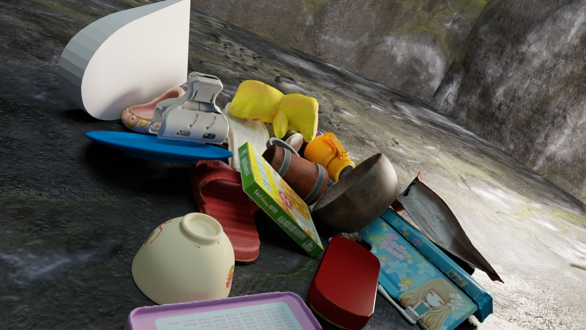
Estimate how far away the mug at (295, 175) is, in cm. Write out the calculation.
Edges: (270, 138), (322, 194)
Physical size across the line of sight ≈ 14.1 cm
Size in the image = √((322 - 270)² + (194 - 138)²) = 76 px
Focal length ≈ 420 px
Depth = focal length · physical size / size in the image = 420 · 14.1 / 76 = 77.9 cm
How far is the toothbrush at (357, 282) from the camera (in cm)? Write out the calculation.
Edges: (352, 240), (353, 329)
Physical size across the line of sight ≈ 13.9 cm
Size in the image = √((353 - 352)² + (329 - 240)²) = 89 px
Depth = focal length · physical size / size in the image = 420 · 13.9 / 89 = 65.6 cm
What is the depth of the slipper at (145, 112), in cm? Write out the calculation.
Edges: (121, 121), (187, 93)
Physical size across the line of sight ≈ 13.6 cm
Size in the image = √((187 - 121)² + (121 - 93)²) = 72 px
Depth = focal length · physical size / size in the image = 420 · 13.6 / 72 = 79.3 cm
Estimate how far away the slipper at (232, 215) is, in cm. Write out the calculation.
Edges: (200, 160), (255, 260)
Physical size across the line of sight ≈ 17.5 cm
Size in the image = √((255 - 200)² + (260 - 160)²) = 114 px
Depth = focal length · physical size / size in the image = 420 · 17.5 / 114 = 64.5 cm
